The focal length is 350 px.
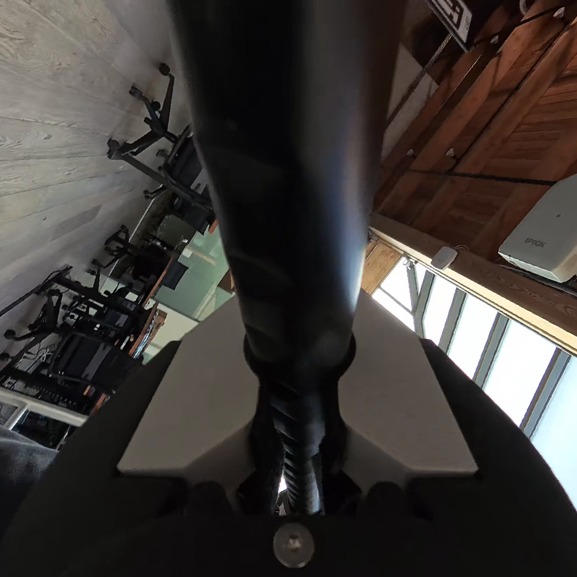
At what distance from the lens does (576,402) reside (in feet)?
10.55

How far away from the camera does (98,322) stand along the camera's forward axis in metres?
3.03

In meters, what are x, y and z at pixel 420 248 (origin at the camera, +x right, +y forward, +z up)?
(1.525, 3.890, 0.453)

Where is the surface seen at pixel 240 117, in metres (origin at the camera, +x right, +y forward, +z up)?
(-0.006, 0.045, 0.022)

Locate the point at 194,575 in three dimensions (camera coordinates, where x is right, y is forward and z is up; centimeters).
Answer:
(-1.3, 4.6, -3.9)

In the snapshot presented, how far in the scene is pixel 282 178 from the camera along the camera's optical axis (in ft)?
0.16

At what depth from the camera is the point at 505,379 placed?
13.414 feet

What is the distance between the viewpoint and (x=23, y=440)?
319 mm

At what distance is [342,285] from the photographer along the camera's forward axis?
6.4 centimetres

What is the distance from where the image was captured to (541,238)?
228.7 centimetres

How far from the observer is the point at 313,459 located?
0.353 feet

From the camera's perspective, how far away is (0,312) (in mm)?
2245

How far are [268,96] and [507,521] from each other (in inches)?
2.84

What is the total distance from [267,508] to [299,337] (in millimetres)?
65

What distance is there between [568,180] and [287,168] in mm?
3120
